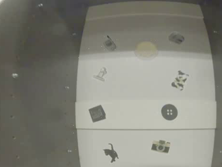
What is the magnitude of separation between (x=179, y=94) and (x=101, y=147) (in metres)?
0.24

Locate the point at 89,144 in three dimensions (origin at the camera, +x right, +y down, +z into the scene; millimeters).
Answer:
(-57, 166, 355)

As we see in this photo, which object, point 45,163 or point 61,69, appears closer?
point 45,163

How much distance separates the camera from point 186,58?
360mm

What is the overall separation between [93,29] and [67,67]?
6.43 inches

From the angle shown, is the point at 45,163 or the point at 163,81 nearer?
the point at 45,163

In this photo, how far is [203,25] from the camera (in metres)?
0.38

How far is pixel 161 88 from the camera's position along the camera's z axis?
35.3 cm

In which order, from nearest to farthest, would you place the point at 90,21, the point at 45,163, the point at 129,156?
the point at 45,163 → the point at 129,156 → the point at 90,21

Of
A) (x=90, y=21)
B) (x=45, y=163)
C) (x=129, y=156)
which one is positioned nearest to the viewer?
(x=45, y=163)

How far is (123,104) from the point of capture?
0.36 metres

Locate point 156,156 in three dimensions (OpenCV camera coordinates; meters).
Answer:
(0.102, 0.188, 0.310)

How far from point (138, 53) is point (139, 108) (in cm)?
15.8

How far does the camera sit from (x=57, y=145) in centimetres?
28.2

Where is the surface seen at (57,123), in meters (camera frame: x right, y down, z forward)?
(-0.111, 0.085, 0.297)

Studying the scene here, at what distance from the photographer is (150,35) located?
398 millimetres

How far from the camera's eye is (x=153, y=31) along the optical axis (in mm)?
401

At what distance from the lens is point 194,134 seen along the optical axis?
0.997 feet

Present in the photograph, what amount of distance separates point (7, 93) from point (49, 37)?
0.16m

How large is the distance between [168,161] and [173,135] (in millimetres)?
75

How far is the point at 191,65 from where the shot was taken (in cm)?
35.3

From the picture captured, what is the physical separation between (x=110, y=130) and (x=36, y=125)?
178mm

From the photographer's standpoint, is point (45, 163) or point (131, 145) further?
point (131, 145)
